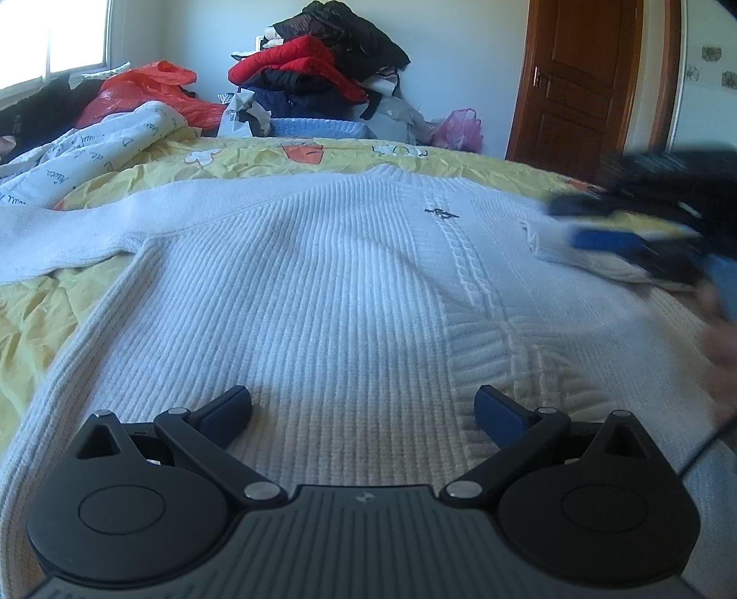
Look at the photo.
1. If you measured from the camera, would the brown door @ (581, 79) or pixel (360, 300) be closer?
pixel (360, 300)
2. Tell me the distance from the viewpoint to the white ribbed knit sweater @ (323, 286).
20.9 centimeters
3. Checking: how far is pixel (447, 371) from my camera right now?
16.3 centimeters
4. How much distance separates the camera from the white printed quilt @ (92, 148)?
34.4 centimeters
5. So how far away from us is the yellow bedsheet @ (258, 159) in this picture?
43.9 centimeters
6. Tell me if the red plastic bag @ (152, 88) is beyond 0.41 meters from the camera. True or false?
true
